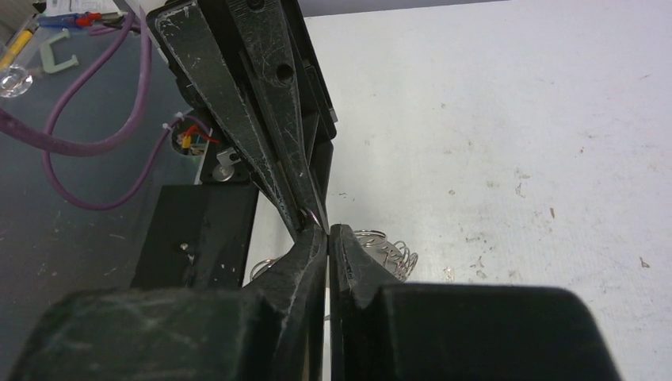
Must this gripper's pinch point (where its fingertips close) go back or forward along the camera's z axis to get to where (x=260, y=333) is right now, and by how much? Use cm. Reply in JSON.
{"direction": "back", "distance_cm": 10.5}

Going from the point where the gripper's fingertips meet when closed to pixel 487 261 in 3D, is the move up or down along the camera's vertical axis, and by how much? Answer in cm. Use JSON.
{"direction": "down", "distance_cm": 5.8}

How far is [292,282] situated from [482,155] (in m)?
0.402

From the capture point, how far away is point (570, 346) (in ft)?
0.100

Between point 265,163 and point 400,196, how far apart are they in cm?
28.1

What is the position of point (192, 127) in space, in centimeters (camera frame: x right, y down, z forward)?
(-19.6, -8.7, 47.9)

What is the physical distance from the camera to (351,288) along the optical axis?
0.257 ft

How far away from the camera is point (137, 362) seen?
30 millimetres

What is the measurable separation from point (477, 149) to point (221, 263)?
34.3 centimetres

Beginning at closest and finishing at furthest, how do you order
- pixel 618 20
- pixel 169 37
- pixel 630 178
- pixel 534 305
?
pixel 534 305, pixel 169 37, pixel 630 178, pixel 618 20

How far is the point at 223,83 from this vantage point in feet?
0.518

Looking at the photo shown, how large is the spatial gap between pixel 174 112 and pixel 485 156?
1.506 feet

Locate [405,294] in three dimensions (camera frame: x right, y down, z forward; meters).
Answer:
(0.007, 0.011, 0.035)

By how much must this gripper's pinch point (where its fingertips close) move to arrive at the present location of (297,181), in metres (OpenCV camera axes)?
(-0.014, -0.022, 0.009)

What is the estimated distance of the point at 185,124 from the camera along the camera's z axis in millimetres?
515

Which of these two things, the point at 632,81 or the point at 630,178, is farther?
the point at 632,81

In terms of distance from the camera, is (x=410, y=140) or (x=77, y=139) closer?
(x=410, y=140)

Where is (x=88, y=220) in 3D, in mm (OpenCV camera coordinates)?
(-330, 41, 458)

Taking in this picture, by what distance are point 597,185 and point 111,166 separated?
0.640 metres

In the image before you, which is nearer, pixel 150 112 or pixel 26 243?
pixel 26 243

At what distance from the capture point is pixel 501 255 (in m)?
0.366

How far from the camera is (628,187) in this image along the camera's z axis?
1.261 ft

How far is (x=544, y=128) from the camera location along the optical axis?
43.7 cm

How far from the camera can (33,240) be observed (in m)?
0.453

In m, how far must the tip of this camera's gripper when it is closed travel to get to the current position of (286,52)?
0.084

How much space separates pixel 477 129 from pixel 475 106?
1.59 inches

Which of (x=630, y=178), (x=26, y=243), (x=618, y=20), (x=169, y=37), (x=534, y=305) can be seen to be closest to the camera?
(x=534, y=305)
